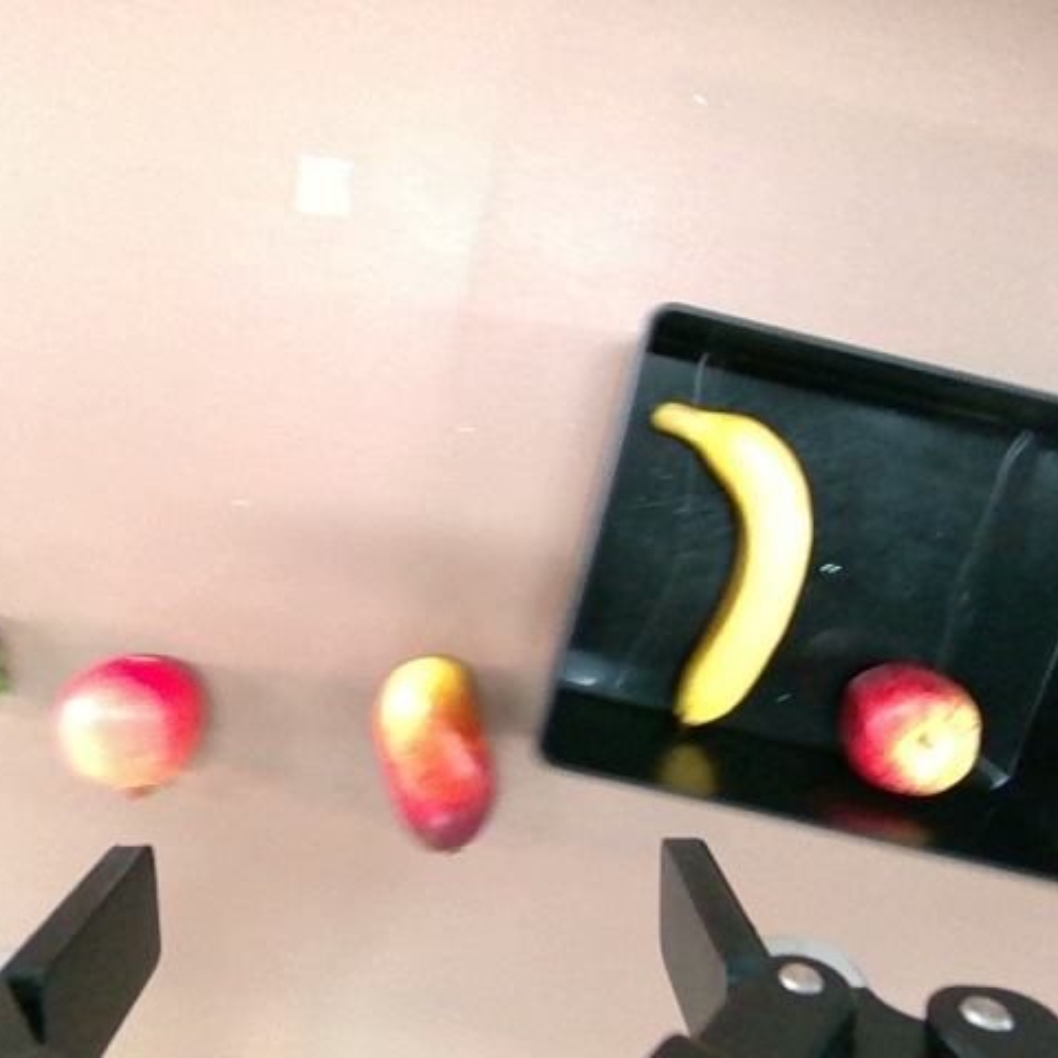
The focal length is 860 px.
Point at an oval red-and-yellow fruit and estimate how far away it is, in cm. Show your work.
Pixel: (437, 750)
Edges: (410, 661), (457, 847)
Size in pixels = √((457 - 410)² + (847 - 661)²) = 192 px
Real size ≈ 11.7 cm
Depth = focal length × real size / size in pixels = 860 × 11.7 / 192 = 52.4 cm
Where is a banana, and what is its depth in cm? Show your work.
Pixel: (741, 560)
Edges: (727, 412), (750, 691)
Size in pixels = √((750 - 727)² + (691 - 412)²) = 280 px
Real size ≈ 16.7 cm
Depth = focal length × real size / size in pixels = 860 × 16.7 / 280 = 51.3 cm
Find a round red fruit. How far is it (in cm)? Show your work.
Pixel: (133, 717)
Edges: (131, 655), (131, 790)
Size in pixels = 790 - 655 = 135 px
Real size ≈ 8.0 cm
Depth = focal length × real size / size in pixels = 860 × 8.0 / 135 = 51.0 cm
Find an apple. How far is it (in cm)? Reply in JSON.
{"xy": [909, 728], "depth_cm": 47.2}
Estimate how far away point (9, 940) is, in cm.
59.6
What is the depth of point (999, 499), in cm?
50.4
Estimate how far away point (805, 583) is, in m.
0.522
